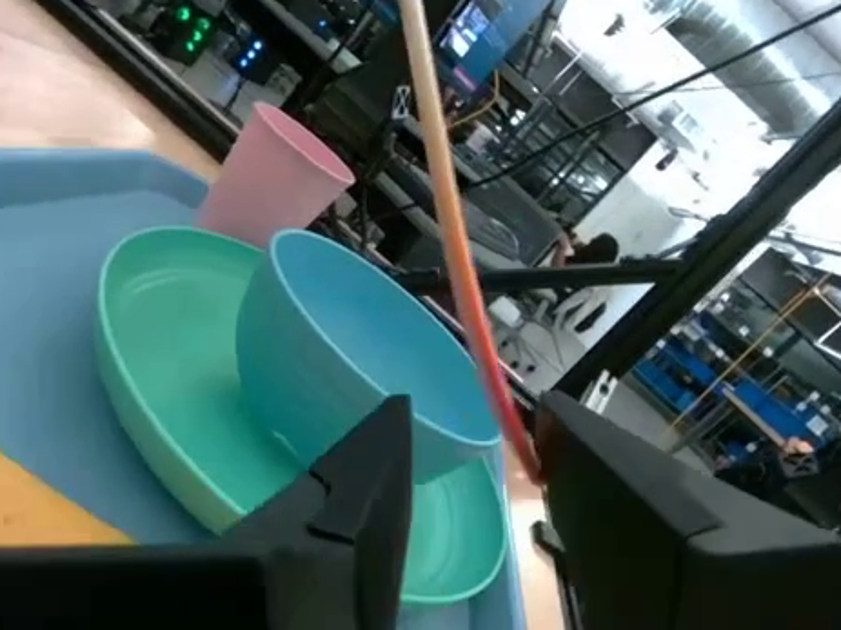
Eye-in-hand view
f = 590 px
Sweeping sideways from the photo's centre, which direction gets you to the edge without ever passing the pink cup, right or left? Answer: Right
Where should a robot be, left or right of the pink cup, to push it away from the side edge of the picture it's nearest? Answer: Left
